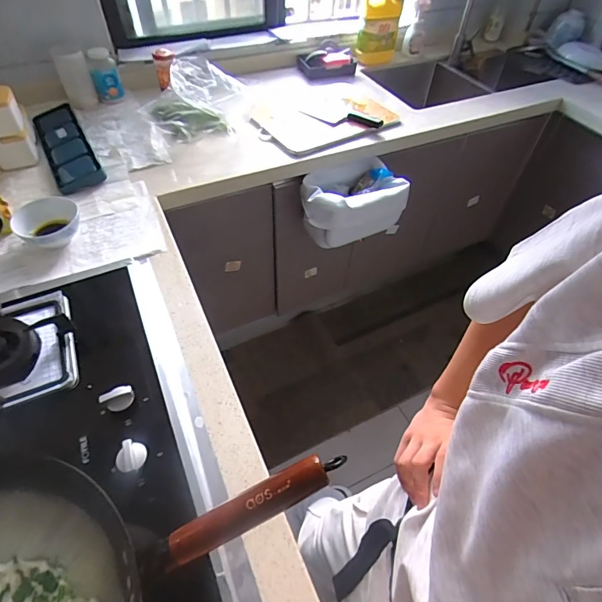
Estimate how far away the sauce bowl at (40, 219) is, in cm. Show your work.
Edge pixels: (10, 222), (79, 222)
Real size: about 14.2 cm
Apparent size = 79 - 10 = 69 px
Focal length: about 400 px
Distance from the camera = focal length * real size / apparent size = 400 * 14.2 / 69 = 82.3 cm
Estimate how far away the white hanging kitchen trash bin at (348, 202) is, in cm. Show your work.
Edge pixels: (303, 215), (409, 188)
Real size: about 31.8 cm
Apparent size = sqrt((409 - 303)^2 + (215 - 188)^2) = 109 px
Distance from the camera = focal length * real size / apparent size = 400 * 31.8 / 109 = 116.7 cm
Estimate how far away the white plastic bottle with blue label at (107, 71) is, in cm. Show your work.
Edge pixels: (96, 47), (114, 102)
Real size: about 16.9 cm
Apparent size = sqrt((114 - 96)^2 + (102 - 47)^2) = 58 px
Distance from the camera = focal length * real size / apparent size = 400 * 16.9 / 58 = 116.6 cm
